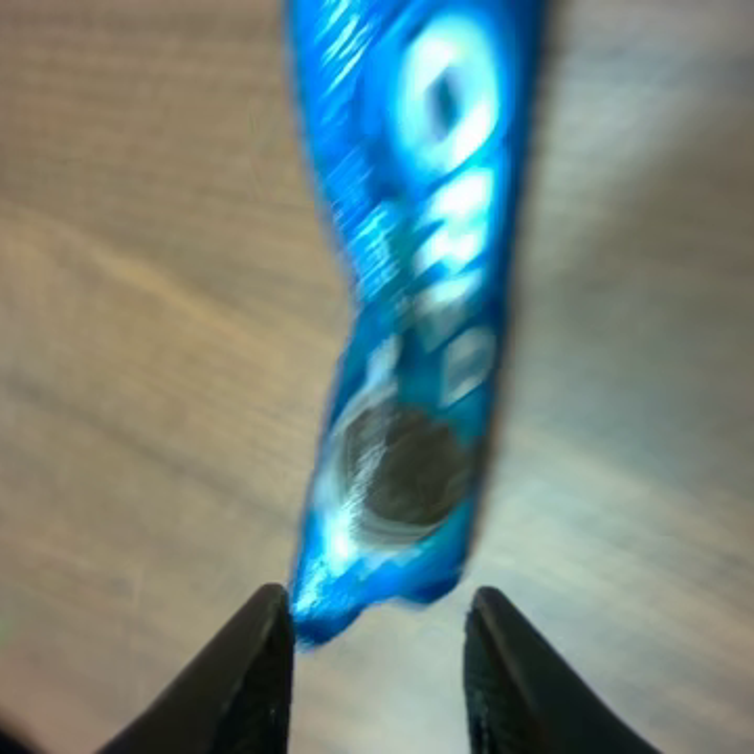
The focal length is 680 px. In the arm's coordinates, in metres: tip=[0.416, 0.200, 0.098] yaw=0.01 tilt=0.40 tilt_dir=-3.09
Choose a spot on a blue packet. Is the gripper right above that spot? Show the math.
Blue packet: pixel (415, 65)
Spot straight below the gripper: (528, 350)
Error right in the image ~ -0.024 m
Error up in the image ~ 0.069 m
Image right, in the arm's axes = (cos(yaw), sin(yaw)) = (cos(0.01), sin(0.01)) = (1.000, 0.010)
Image up, in the arm's axes = (-sin(yaw), cos(yaw)) = (-0.010, 1.000)
Move = error right * image right + error up * image up = -0.024 * (1.000, 0.010) + 0.069 * (-0.010, 1.000) = (-0.025, 0.069) m
New position = tip + move = (0.416, 0.200) + (-0.025, 0.069) = (0.391, 0.269) m
Length of the move = sqrt((-0.025)**2 + 0.069**2) = 0.073 m
Lined up (within 0.02 m)? 0.073 >= 0.02, so no
